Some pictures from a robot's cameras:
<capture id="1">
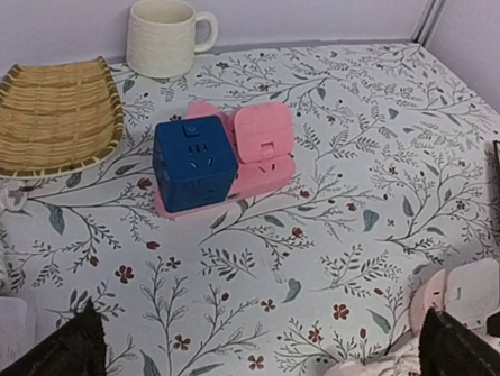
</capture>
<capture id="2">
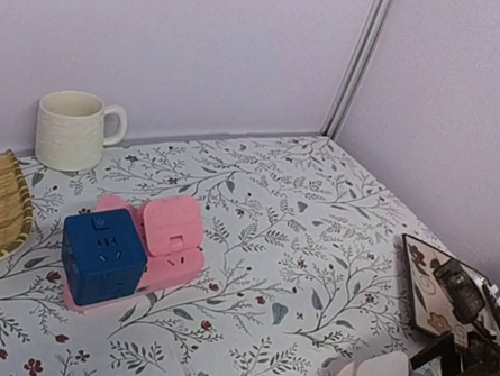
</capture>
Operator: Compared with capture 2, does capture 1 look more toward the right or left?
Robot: Left.
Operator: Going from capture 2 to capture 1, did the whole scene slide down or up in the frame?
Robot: Up.
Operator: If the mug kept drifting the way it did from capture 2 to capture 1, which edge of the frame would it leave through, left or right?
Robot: Right.
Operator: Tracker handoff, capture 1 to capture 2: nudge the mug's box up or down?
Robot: Down.
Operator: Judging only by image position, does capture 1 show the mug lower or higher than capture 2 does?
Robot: Higher.
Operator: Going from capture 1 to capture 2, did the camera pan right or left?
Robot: Right.
